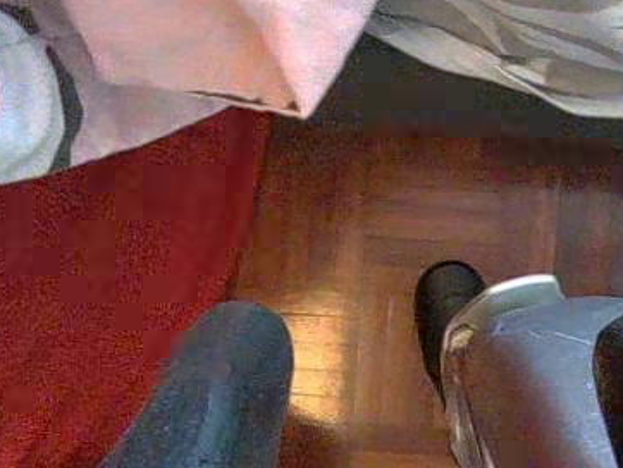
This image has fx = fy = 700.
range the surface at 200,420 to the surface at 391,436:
0.60 metres
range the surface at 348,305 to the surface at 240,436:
0.58 metres
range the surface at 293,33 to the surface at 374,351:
0.45 metres
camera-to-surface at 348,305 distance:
0.65 metres
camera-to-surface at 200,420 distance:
0.07 metres
